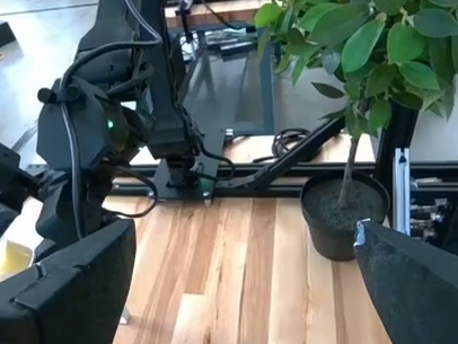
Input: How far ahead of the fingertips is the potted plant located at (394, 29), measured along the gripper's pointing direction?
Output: approximately 207 millimetres
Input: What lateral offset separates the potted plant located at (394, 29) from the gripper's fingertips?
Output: right by 128 millimetres
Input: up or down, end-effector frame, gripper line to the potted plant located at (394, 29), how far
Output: up by 69 millimetres
